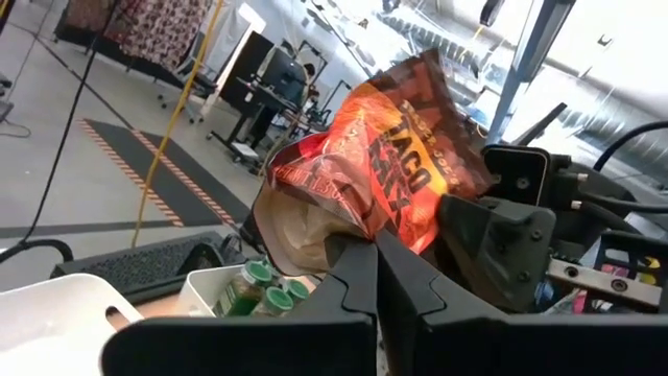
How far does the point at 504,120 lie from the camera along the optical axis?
344.1 cm

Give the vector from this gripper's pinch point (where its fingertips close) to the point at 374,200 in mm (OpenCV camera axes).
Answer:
(2, -16, 2)

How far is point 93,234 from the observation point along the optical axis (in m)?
1.745

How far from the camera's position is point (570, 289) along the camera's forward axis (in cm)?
18.0

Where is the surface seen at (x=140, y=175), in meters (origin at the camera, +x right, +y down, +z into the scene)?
(-1.502, -0.119, 2.573)

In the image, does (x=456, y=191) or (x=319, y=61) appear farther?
(x=319, y=61)

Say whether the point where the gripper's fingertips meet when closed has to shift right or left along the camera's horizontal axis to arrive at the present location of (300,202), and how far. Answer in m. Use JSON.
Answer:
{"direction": "left", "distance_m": 0.023}

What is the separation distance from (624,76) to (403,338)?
166.44 inches

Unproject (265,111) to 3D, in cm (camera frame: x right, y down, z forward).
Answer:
(-99.8, -112.9, 475.6)

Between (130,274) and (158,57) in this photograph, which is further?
(158,57)

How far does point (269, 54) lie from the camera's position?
4593 millimetres

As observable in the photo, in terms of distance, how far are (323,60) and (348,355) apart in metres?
5.329

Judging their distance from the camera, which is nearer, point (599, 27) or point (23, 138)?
point (23, 138)

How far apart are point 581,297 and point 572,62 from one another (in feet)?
13.570

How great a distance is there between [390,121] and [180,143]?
4.020m

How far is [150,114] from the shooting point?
3.983 m

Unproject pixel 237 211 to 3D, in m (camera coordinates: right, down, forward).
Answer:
(-0.902, 0.181, 3.079)

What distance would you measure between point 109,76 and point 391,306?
5.311 metres

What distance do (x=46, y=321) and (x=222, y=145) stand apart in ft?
14.987

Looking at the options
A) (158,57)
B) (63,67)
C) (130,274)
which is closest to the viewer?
(130,274)

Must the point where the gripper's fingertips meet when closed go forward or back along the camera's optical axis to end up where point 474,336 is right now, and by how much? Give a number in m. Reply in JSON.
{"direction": "back", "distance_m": 0.069}

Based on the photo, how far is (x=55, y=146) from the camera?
7.376 feet

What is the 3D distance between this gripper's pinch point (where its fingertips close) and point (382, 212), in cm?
1.4

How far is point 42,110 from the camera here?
2544 millimetres

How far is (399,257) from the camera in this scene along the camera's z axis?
0.272 ft

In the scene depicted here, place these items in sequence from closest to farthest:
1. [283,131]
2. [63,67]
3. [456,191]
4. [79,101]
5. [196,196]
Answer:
[456,191]
[196,196]
[79,101]
[63,67]
[283,131]

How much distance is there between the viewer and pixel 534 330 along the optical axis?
0.113ft
